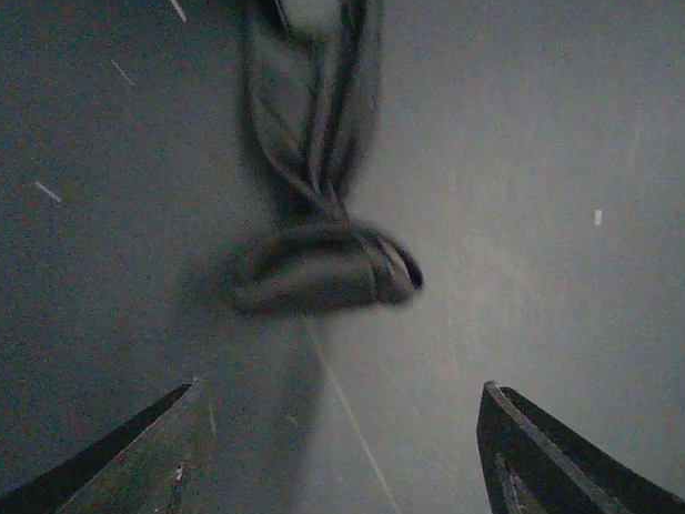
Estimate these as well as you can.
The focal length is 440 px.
**Question:** If I drew a straight line from the surface at [543, 479] to the surface at [300, 334], how long would it be in mm? No need to be exact.
**Answer:** about 96 mm

**Question:** dist the surface at [289, 143] to the surface at [30, 20] in mm? No need to be exact.
**Answer:** about 94 mm

**Question:** Need the farther of the surface at [543, 479] and the surface at [300, 334] from the camera.
**Answer:** the surface at [300, 334]

**Question:** How far is the surface at [416, 245] away from the surface at [131, 449] in mm? No need to be exact.
**Answer:** about 117 mm

